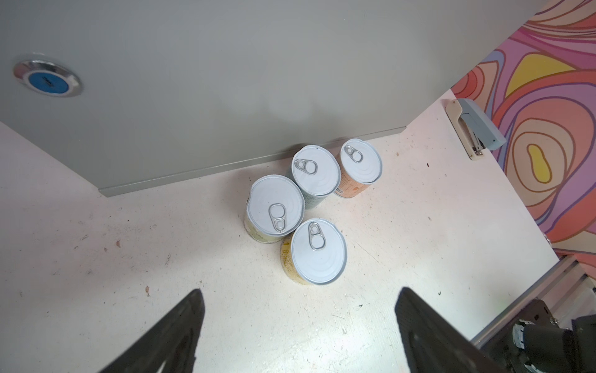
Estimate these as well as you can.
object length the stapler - 13.7 centimetres.
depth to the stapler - 49.5 centimetres.
